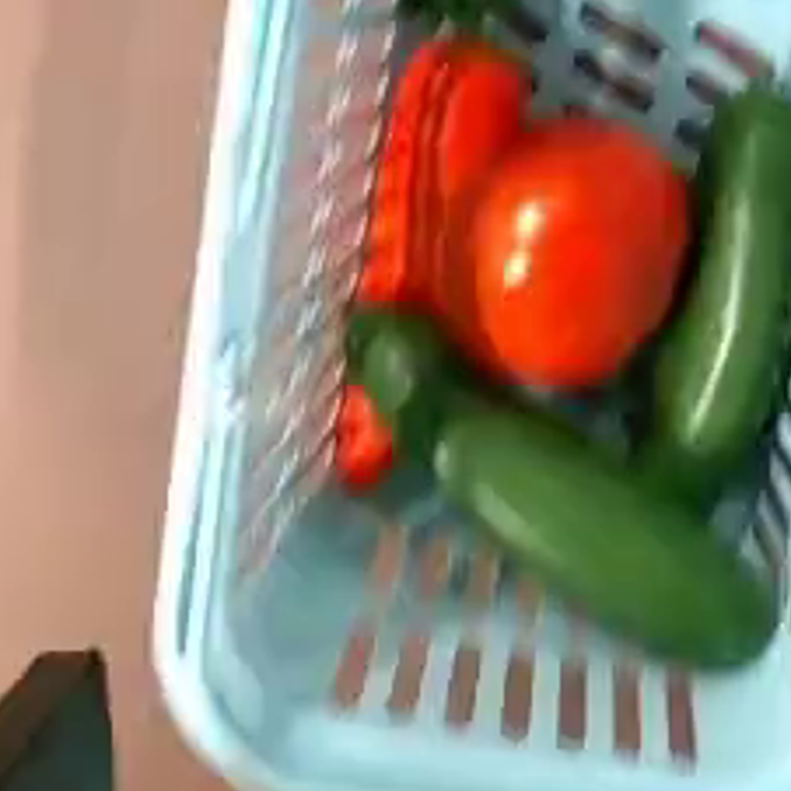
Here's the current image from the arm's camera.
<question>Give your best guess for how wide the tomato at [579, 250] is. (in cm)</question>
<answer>7</answer>
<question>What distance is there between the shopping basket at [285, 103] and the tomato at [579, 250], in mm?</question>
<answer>115</answer>
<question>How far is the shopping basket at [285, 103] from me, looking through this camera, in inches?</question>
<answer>14</answer>
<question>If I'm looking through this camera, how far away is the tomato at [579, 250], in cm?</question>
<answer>42</answer>
